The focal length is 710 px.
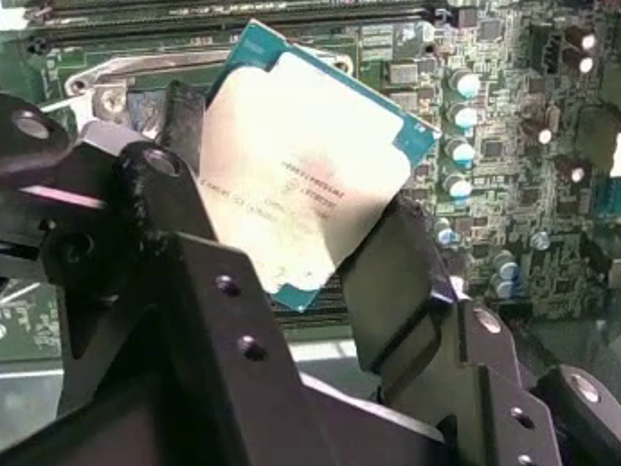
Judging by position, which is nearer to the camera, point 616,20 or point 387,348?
point 387,348

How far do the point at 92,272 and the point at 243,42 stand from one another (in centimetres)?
5.3

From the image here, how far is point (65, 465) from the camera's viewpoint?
0.206 feet

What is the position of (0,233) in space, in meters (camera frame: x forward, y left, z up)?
(0.099, 0.045, 0.000)

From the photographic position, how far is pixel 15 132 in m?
0.097

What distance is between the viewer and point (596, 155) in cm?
27.1

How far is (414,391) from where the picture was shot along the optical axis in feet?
0.388

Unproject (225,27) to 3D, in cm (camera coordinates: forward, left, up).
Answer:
(24.5, 3.0, 7.2)

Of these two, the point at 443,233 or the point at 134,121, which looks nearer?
the point at 134,121

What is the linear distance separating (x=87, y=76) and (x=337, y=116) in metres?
0.142

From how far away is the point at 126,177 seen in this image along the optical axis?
0.346 ft

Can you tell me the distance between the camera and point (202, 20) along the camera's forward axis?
0.798 ft

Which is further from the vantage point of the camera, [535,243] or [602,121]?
[535,243]

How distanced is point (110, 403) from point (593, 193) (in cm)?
26.3

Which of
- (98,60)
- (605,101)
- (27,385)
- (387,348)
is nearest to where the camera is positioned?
(387,348)

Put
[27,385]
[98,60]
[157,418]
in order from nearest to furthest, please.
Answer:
[157,418] < [98,60] < [27,385]

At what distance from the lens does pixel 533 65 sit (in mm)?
265

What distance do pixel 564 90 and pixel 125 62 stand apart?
0.534ft

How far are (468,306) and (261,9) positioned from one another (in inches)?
6.14

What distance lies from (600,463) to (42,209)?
3.47 inches

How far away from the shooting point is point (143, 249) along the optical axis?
0.092 metres

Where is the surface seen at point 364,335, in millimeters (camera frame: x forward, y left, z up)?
(141, -10, -20)

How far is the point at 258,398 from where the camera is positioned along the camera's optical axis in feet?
0.237
